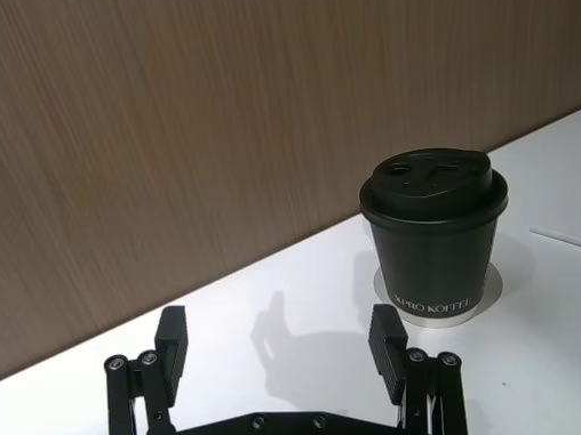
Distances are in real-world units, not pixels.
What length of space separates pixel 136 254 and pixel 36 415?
0.452 feet

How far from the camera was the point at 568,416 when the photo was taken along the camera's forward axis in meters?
0.24

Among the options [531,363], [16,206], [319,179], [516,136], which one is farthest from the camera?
[516,136]

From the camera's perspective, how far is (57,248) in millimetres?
334

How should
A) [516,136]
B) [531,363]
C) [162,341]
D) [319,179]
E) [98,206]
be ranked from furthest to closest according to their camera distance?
[516,136]
[319,179]
[98,206]
[531,363]
[162,341]

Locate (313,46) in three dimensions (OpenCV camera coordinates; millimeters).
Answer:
(19, -144, 381)

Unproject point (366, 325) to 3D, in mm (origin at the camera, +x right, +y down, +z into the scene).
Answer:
(55, 79, 329)

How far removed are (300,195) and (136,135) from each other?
0.539 feet

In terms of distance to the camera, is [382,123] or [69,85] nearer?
[69,85]

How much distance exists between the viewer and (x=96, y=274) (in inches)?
14.06

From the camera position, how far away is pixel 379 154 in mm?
463

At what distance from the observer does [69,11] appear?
11.17 inches

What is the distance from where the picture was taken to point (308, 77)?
1.279 ft

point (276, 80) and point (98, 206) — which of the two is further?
point (276, 80)

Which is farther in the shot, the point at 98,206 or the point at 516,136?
the point at 516,136

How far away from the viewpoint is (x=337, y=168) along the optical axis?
0.44 metres

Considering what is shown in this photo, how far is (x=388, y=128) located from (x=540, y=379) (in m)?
0.27

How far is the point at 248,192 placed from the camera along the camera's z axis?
15.83 inches

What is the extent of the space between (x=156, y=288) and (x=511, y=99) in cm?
44.6

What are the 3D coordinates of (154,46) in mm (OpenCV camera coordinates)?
(-97, -123, 318)

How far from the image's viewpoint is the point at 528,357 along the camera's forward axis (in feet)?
0.92

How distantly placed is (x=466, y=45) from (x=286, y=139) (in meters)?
0.22

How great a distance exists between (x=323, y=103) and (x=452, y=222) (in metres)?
0.19
